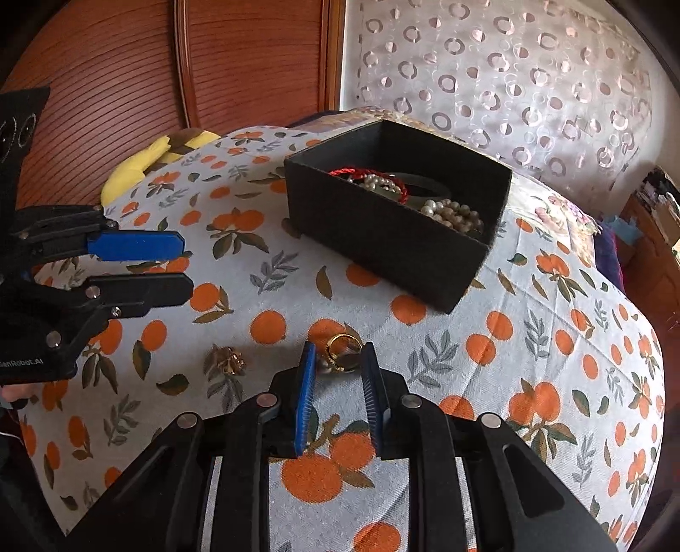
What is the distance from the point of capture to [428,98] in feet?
4.900

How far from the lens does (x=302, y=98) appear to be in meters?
0.966

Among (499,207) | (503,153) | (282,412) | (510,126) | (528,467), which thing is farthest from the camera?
(503,153)

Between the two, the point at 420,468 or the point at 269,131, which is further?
the point at 269,131

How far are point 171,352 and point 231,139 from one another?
1.058 feet

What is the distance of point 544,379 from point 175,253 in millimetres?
236

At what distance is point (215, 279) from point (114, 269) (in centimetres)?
11.0

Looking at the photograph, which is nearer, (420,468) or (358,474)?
(420,468)

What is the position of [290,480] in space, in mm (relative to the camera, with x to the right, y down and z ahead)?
(-21, 86, 91)

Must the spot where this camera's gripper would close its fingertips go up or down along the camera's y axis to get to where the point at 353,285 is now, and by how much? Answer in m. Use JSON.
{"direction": "up", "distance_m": 0.037}

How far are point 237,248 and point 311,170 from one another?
0.079 metres

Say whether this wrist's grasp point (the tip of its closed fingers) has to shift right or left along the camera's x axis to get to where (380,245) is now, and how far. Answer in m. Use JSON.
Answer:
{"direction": "right", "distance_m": 0.022}

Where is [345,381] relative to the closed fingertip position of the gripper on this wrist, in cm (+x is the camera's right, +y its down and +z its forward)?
(0.2, 1.0, -0.7)

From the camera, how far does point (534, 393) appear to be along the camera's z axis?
11.3 centimetres

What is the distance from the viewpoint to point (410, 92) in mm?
1534

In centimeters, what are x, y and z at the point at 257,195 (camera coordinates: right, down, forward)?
(-7.3, -8.2, 21.7)

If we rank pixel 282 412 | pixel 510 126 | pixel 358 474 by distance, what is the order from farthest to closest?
1. pixel 510 126
2. pixel 358 474
3. pixel 282 412

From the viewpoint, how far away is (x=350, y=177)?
0.654 feet

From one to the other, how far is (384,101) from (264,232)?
6.984 ft

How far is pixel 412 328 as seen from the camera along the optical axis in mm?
141

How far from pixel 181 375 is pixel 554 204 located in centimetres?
126.5

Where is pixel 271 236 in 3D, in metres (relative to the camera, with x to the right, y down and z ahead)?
(-0.049, -0.036, 0.183)

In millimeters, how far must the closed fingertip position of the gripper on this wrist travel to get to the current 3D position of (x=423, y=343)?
46

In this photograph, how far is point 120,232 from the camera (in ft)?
0.334

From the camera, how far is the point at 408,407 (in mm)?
73

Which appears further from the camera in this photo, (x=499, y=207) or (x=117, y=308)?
(x=499, y=207)

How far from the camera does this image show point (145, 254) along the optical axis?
0.386 feet
